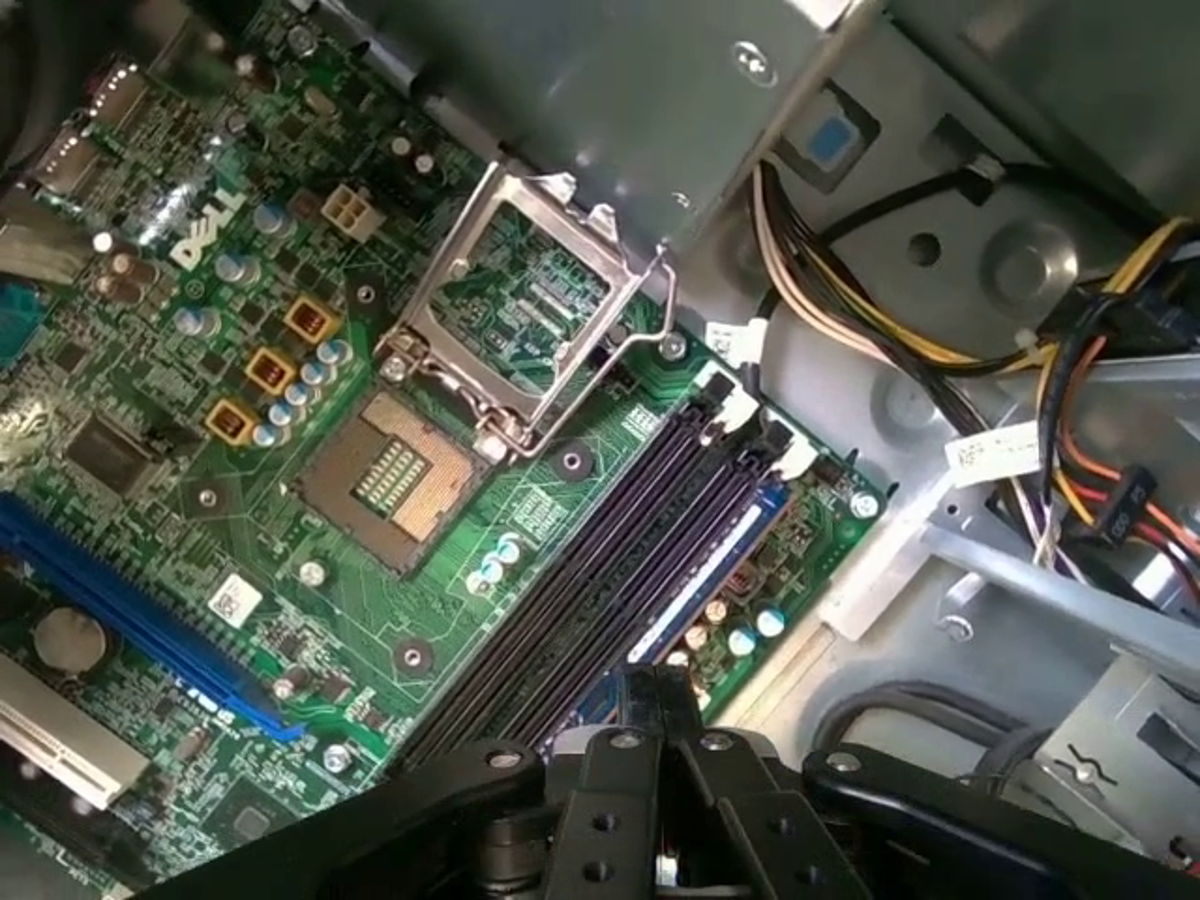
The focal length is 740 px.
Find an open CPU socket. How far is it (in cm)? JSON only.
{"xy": [405, 479], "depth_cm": 21.4}
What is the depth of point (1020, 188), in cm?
21.7
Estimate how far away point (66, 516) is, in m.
0.214
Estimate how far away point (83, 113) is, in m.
0.201
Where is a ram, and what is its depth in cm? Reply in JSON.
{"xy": [704, 572], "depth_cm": 19.4}
